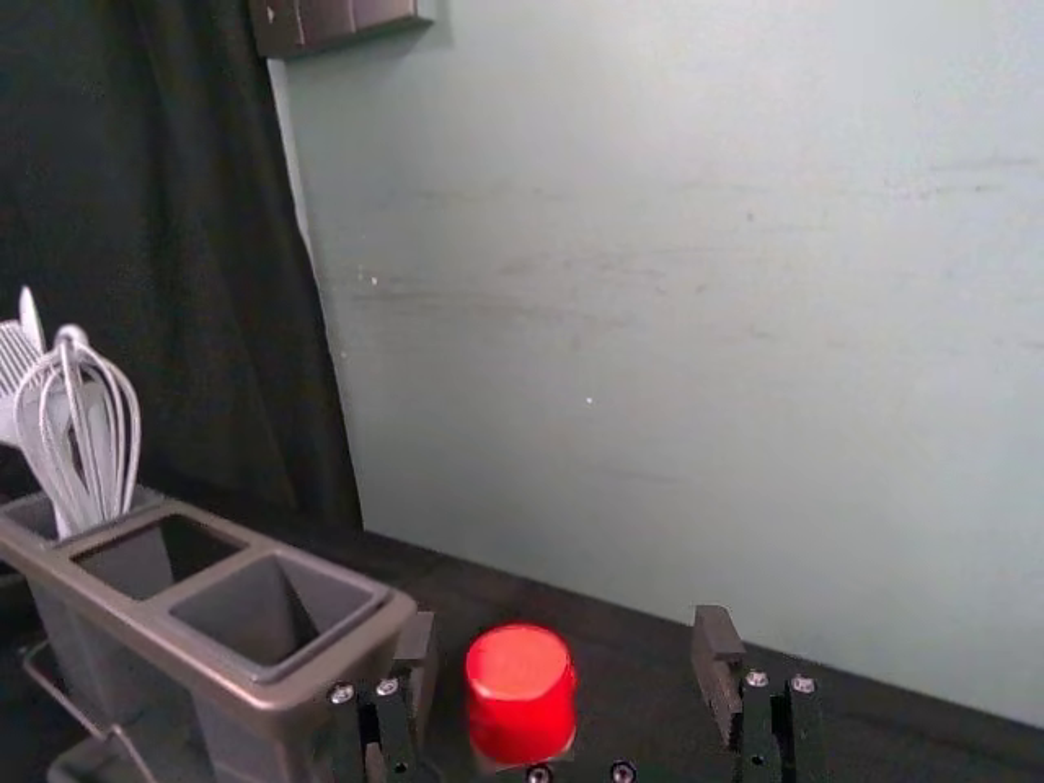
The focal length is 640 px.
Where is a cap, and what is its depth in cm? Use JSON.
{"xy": [519, 694], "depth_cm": 16.0}
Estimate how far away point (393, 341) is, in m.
0.91
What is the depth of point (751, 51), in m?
0.57
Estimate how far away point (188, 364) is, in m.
0.88
